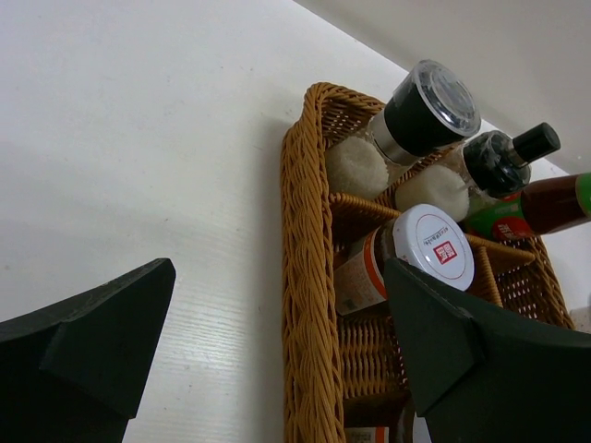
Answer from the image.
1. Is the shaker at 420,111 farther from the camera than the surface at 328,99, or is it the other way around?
the surface at 328,99
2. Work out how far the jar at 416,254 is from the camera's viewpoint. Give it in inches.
about 8.4 in
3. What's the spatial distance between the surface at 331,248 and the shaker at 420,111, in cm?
about 10.8 cm
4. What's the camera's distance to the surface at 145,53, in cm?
about 31.2 cm
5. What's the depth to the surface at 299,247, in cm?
about 26.4 cm
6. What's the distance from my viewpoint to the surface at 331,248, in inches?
about 9.4 in
